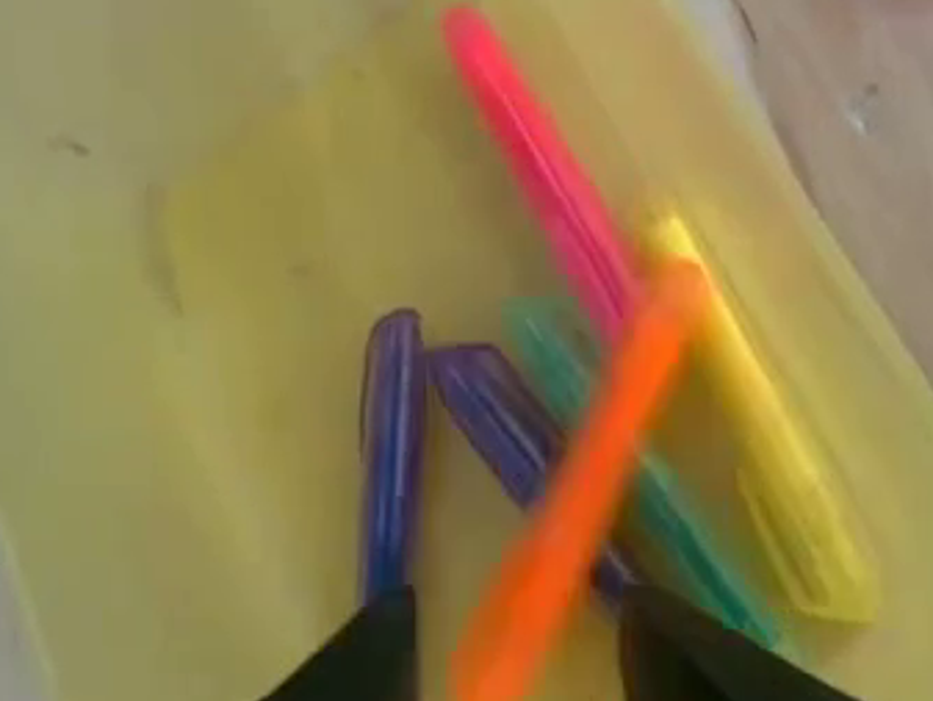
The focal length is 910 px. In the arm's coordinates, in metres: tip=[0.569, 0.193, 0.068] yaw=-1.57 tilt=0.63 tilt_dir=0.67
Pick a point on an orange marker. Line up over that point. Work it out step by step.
Orange marker: at (574, 491)
Going straight down, the gripper lands at: (655, 615)
Offset right in the image ≈ -0.008 m
Offset up in the image ≈ 0.021 m
Image right, in the arm's axes = (cos(yaw), sin(yaw)) = (cos(-1.57), sin(-1.57)) = (0.001, -1.000)
Image up, in the arm's axes = (-sin(yaw), cos(yaw)) = (1.000, 0.001)
Move = offset right · image right + offset up · image up = -0.008 · (0.001, -1.000) + 0.021 · (1.000, 0.001) = (0.021, 0.008) m
Goal = tip + move = (0.569, 0.193) + (0.021, 0.008) = (0.590, 0.201) m
Length of the move = √(0.021² + 0.008²) = 0.022 m
Lined up before moving (within 0.02 m)? 0.022 ≥ 0.02, so no
